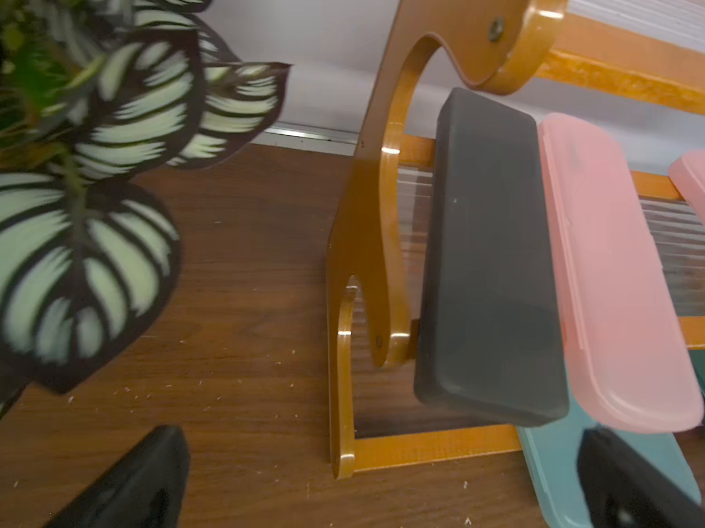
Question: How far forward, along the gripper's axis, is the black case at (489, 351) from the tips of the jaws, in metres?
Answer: about 0.073 m

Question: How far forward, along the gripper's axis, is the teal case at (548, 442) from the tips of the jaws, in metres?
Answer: about 0.138 m

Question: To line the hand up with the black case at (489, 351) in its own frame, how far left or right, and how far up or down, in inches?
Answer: right 1.8 in; down 1.9 in

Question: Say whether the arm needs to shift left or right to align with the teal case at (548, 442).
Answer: right

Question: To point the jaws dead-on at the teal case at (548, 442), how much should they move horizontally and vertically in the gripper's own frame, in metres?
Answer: right 0.128 m; down 0.208 m

